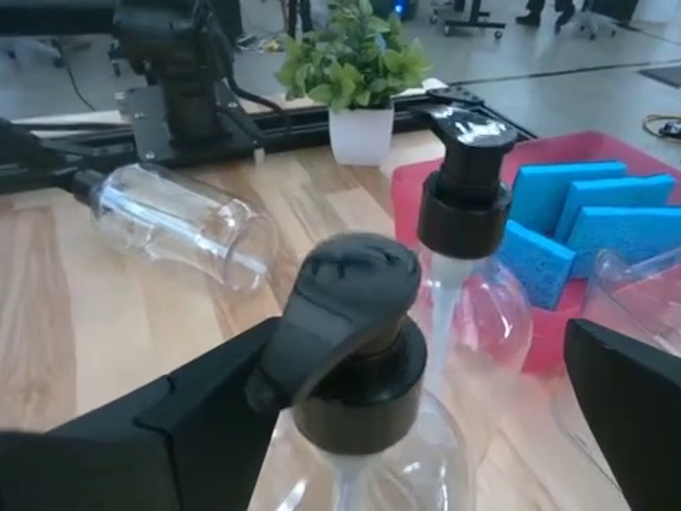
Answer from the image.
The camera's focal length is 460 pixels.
jaw tips to the bright-blue sponge seen at [536, 260] forward along the gripper's pointing direction: 8in
sideways move to the red tray seen at [588, 146]: 8in to the right
the blue sponge seen at [644, 192] left-right offset from the gripper axis: 8in to the right
the red tray seen at [588, 146] forward offset from the fingertips along the tool axis: 15in
the blue sponge seen at [644, 192] depth value: 16in
